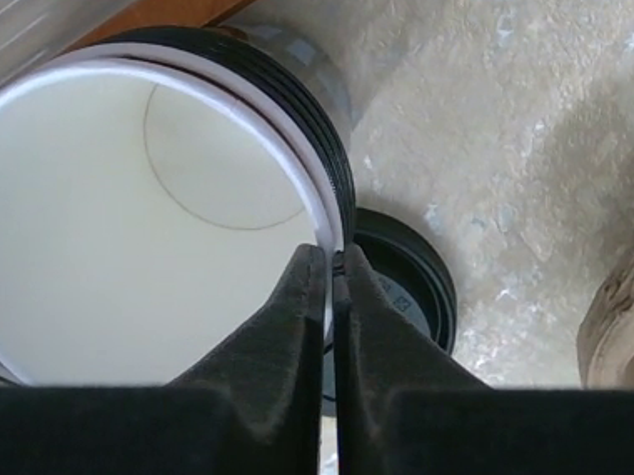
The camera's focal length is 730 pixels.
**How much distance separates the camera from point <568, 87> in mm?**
around 252 millimetres

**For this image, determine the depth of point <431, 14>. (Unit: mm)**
around 248 millimetres

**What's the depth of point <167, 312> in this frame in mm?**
around 204 millimetres

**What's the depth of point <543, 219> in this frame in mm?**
around 275 millimetres

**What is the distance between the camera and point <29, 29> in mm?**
around 270 millimetres

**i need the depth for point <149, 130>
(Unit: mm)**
around 228 millimetres

